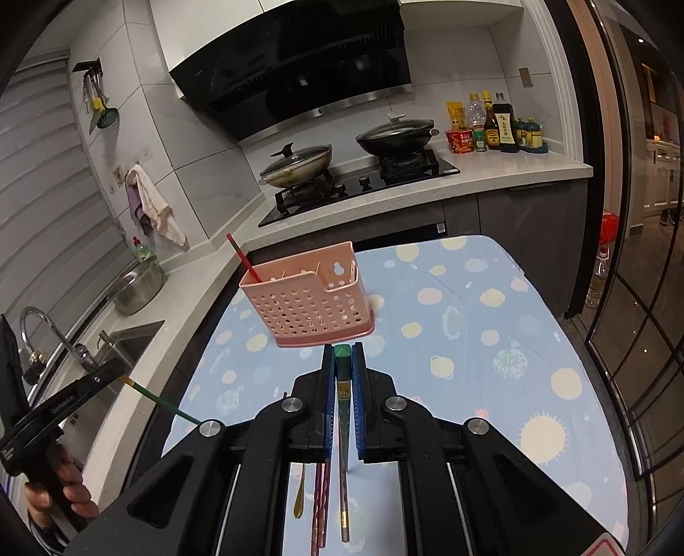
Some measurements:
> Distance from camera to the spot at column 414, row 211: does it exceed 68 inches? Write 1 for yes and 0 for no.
0
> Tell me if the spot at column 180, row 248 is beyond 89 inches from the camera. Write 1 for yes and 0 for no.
0
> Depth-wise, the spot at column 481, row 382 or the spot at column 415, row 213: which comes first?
Closer: the spot at column 481, row 382
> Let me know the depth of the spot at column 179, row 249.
About 36.4 inches from the camera.
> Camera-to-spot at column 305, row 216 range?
Looks like 34.0 inches.
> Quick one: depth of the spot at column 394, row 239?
Maybe 33.3 inches.
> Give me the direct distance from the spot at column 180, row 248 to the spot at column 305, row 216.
About 21.2 inches.
